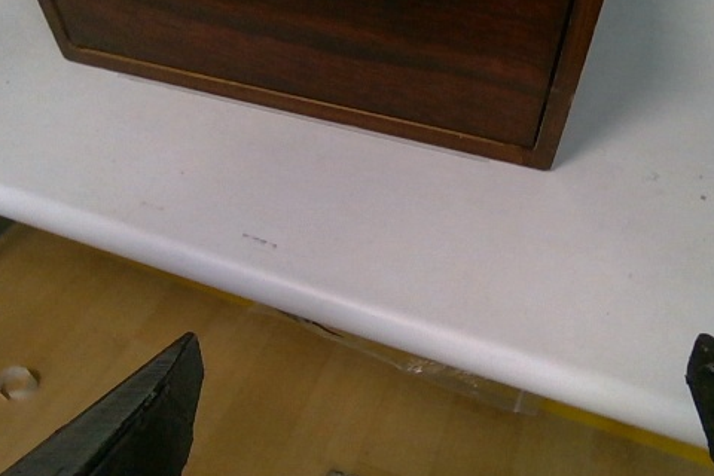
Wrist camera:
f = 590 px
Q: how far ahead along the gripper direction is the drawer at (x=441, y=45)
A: 0.241 m along the approach axis.
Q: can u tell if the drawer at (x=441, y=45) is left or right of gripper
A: Right, as far as I can tell.
